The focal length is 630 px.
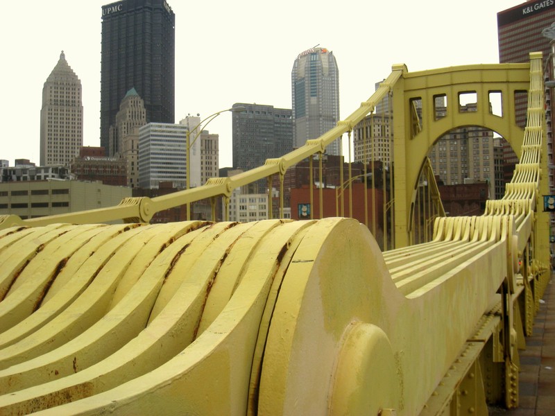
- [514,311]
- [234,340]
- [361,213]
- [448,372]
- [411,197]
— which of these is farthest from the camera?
[361,213]

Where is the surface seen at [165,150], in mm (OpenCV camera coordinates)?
(-12745, -6511, 71688)

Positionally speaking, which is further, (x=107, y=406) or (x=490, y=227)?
(x=490, y=227)

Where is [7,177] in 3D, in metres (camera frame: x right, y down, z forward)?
(-21.48, -2.46, 50.22)

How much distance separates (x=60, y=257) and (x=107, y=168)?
7848 cm

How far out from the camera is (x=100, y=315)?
2701mm

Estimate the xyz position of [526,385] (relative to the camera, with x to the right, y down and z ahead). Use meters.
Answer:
(4.16, 2.97, 10.53)

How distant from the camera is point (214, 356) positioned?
1.85 metres

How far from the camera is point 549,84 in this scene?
2420 cm

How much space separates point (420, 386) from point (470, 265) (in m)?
1.71

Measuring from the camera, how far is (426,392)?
3.41m

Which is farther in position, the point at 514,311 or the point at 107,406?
the point at 514,311

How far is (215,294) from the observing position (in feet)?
7.52

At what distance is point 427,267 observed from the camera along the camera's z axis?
4.66 m

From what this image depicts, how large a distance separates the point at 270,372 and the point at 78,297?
120 cm

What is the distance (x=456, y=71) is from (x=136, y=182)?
60175 millimetres

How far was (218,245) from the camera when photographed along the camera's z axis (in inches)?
102

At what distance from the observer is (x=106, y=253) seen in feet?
10.3

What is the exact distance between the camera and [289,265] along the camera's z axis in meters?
2.16

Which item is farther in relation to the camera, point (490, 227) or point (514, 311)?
point (514, 311)

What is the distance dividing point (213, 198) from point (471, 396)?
4658 mm

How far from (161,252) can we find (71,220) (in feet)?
11.1

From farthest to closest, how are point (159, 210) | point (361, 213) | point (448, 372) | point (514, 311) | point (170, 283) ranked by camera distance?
1. point (361, 213)
2. point (514, 311)
3. point (159, 210)
4. point (448, 372)
5. point (170, 283)
